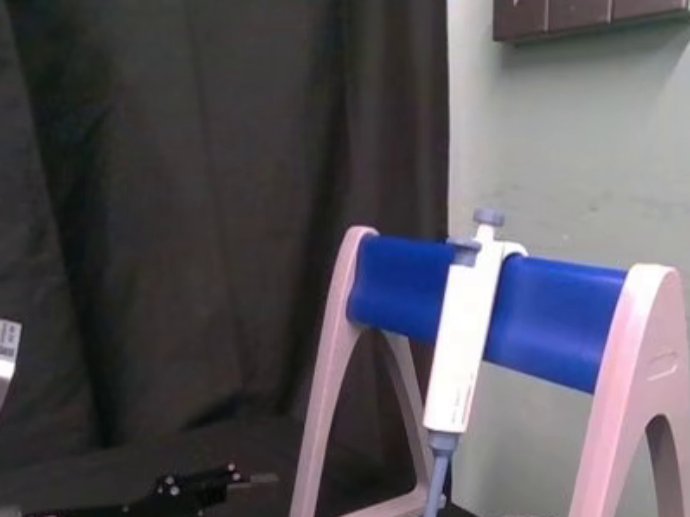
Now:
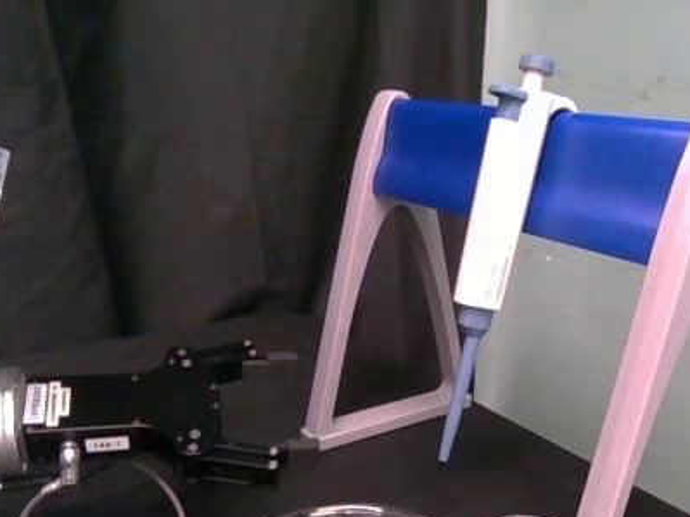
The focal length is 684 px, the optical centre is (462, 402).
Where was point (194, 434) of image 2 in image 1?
out of view
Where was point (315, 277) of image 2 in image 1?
[292, 380]
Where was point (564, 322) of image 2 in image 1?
[533, 413]
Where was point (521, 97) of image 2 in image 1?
[475, 247]
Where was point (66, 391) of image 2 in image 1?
out of view
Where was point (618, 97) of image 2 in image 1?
[570, 209]
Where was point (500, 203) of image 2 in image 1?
[461, 338]
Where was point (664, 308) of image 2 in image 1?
[610, 435]
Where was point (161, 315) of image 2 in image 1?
[143, 424]
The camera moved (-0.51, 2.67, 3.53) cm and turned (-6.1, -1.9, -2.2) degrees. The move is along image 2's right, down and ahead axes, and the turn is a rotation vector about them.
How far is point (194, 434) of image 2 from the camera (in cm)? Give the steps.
Same point in image 1: out of view, so can't triangulate
Depth ≈ 36.6 cm
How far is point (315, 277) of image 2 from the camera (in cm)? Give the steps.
Same point in image 1: (292, 380)
Lens distortion: small
Corrected for the turn = (292, 380) rotated by (6.1, 1.9, 2.2) degrees = (317, 301)
Disparity in y = 301 - 277 = 24 px
Pixels from centre = 301 - 402 = -101 px
Depth = (focal length * move down - pixels from centre * move ahead) / disparity = (684 * 2.67 - (-101) * 3.53) / 24 = (1826.28 - (-356.53)) / 24 = 2182.81 / 24 = 91.0 cm
